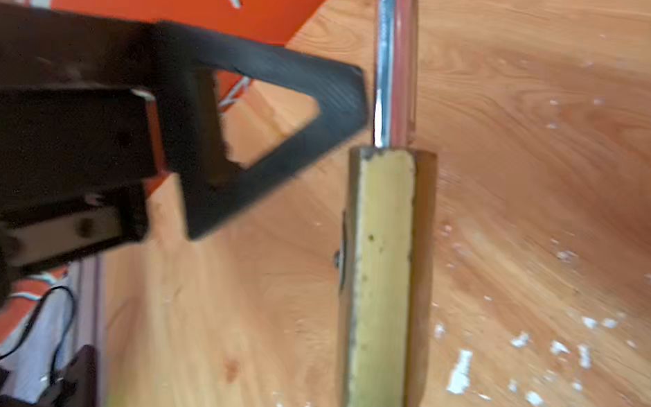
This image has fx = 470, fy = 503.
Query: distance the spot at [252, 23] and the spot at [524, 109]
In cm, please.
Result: 46.5 centimeters or so.
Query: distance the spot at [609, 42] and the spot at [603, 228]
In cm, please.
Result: 12.4 centimeters or so.
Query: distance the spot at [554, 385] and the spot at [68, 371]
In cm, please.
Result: 45.5 centimeters or so.
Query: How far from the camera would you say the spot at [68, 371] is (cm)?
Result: Looks like 49.9 centimeters.
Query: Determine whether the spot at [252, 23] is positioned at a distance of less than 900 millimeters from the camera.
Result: yep
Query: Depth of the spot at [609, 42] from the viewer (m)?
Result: Depth: 0.265 meters.
